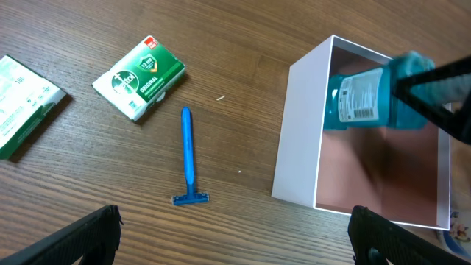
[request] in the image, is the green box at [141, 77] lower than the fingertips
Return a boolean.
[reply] False.
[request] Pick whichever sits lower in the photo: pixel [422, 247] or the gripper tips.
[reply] Pixel [422, 247].
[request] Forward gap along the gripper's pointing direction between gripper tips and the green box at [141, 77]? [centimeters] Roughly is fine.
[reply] 19 centimeters.
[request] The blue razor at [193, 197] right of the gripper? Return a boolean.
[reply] False
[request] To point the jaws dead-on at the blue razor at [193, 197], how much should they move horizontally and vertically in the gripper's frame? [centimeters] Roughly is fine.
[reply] Left: 5 centimeters / down: 12 centimeters.
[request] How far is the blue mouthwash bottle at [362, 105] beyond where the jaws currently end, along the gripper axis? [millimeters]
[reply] 181 millimeters.
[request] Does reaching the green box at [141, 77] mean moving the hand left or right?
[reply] Left.
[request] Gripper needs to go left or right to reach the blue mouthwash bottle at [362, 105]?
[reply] Right.
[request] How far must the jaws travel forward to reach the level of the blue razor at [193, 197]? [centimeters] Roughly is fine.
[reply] 14 centimeters.
